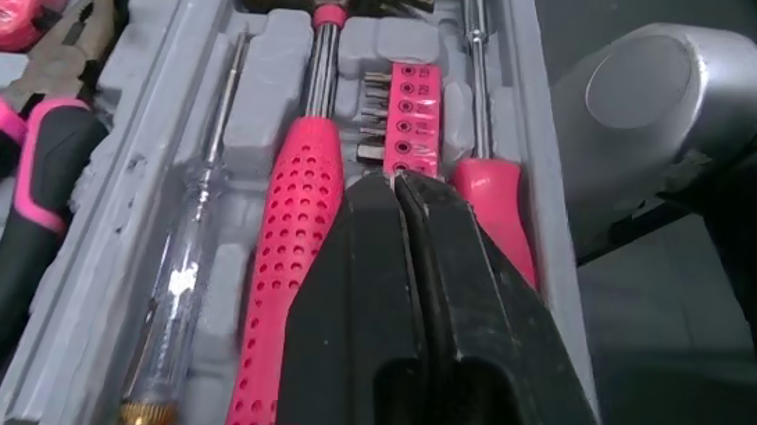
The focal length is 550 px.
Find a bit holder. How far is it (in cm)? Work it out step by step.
Position in the image: (397, 117)
Endpoints: (362, 114), (440, 122)
Apparent size = √((440 − 362)² + (122 − 114)²) = 78 px
True size ≈ 2.5 cm
Distance from the camera = focal length × true size / apparent size = 550 × 2.5 / 78 = 17.6 cm
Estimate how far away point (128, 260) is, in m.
0.14
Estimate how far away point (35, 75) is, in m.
0.18
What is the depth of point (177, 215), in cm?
15.4
